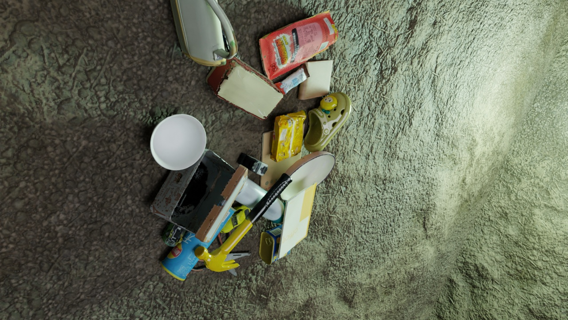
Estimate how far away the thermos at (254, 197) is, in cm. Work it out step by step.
Edges: (241, 189), (283, 213)
Physical span parallel to the image plane: about 13.0 cm
Span in pixels = sqrt((283 - 241)^2 + (213 - 189)^2) = 48 px
Focal length: about 410 px
Depth = focal length * physical span / span in pixels = 410 * 13.0 / 48 = 111.0 cm
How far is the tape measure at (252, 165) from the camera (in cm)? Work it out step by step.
Edges: (238, 157), (266, 171)
Physical span parallel to the image plane: about 8.0 cm
Span in pixels = sqrt((266 - 238)^2 + (171 - 157)^2) = 31 px
Depth = focal length * physical span / span in pixels = 410 * 8.0 / 31 = 105.8 cm
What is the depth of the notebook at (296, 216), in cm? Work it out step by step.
Edges: (315, 183), (278, 257)
Physical span parallel to the image plane: about 23.8 cm
Span in pixels = sqrt((315 - 278)^2 + (257 - 183)^2) = 83 px
Depth = focal length * physical span / span in pixels = 410 * 23.8 / 83 = 117.6 cm
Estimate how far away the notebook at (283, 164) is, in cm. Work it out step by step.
Edges: (267, 131), (267, 190)
Physical span parallel to the image plane: about 16.5 cm
Span in pixels = 190 - 131 = 59 px
Depth = focal length * physical span / span in pixels = 410 * 16.5 / 59 = 114.7 cm
